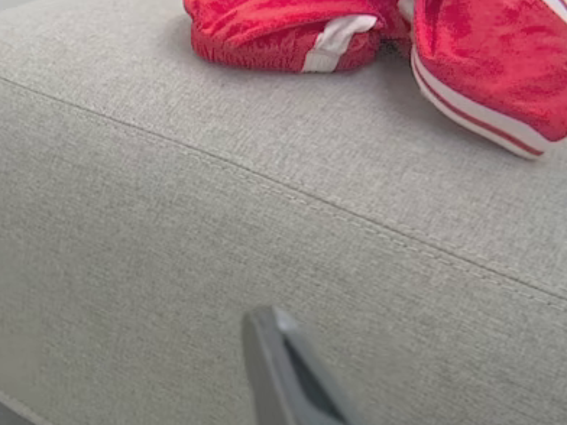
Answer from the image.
Q: the spot at pixel (139, 7) or the spot at pixel (288, 28) nearer to camera
A: the spot at pixel (288, 28)
Q: Depth estimate for the spot at pixel (191, 393), please. [centimeters] Round it. Write numbers in words.
A: thirty-eight centimetres
Q: checking depth order, the spot at pixel (499, 297) or the spot at pixel (149, 97) nearer the camera?
A: the spot at pixel (499, 297)
